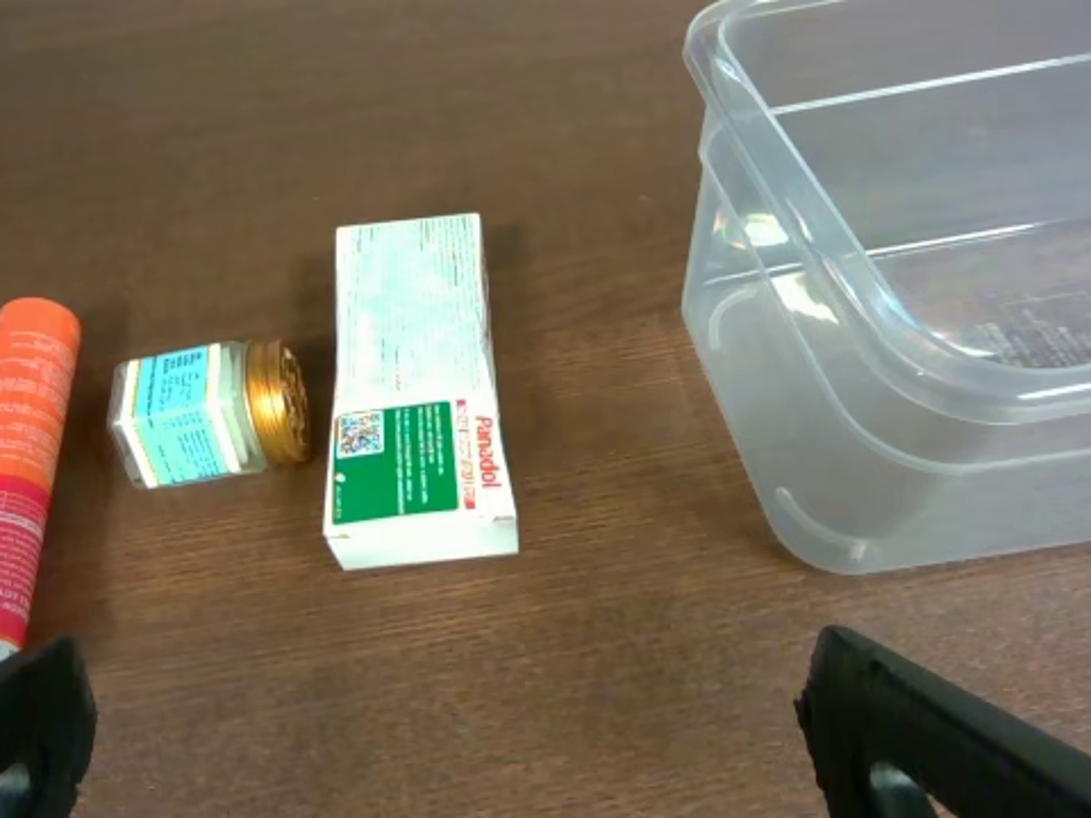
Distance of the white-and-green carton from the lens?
Roughly 20.0 cm

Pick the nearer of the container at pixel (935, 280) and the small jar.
The small jar

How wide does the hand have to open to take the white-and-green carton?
Roughly 4.8 cm

